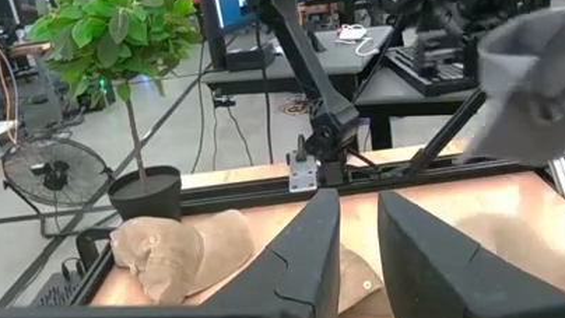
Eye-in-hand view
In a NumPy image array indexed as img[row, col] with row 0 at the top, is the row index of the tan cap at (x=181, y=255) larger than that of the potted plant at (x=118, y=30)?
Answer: yes
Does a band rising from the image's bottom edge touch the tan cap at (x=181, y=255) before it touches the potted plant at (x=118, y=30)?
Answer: yes
